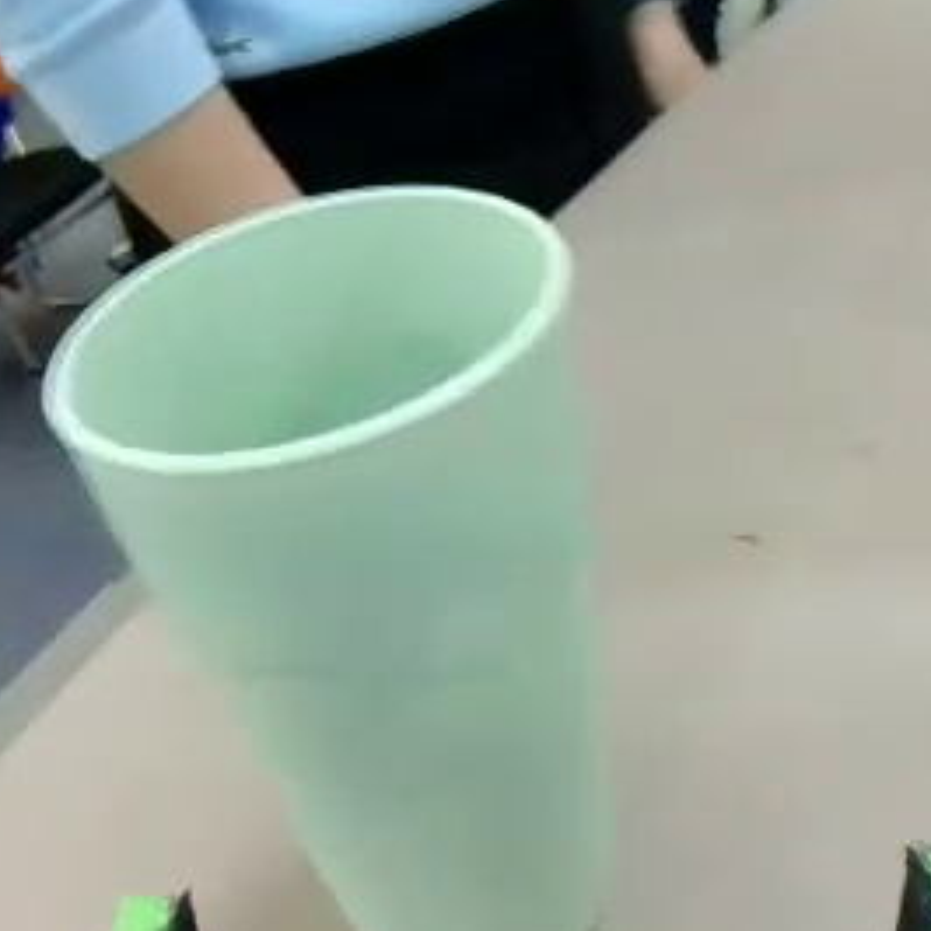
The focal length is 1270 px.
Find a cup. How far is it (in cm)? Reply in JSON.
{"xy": [428, 505], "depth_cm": 18.1}
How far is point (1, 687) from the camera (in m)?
1.70
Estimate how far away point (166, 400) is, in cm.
22.8
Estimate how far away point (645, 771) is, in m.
0.32
